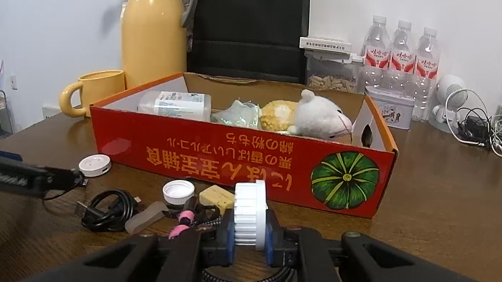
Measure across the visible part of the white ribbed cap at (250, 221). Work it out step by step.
Real size ≈ 3.1 cm
Endpoints: (249, 245), (252, 182)
Size in pixels = √((252 - 249)² + (245 - 182)²) = 63 px
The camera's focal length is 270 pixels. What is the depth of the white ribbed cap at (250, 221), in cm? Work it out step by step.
Depth = focal length · real size / size in pixels = 270 · 3.1 / 63 = 13.3 cm
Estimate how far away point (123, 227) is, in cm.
19.7
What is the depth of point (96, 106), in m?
0.283
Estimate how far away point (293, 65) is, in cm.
52.8
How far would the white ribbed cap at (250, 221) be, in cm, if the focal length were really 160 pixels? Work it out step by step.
Depth = focal length · real size / size in pixels = 160 · 3.1 / 63 = 7.9 cm
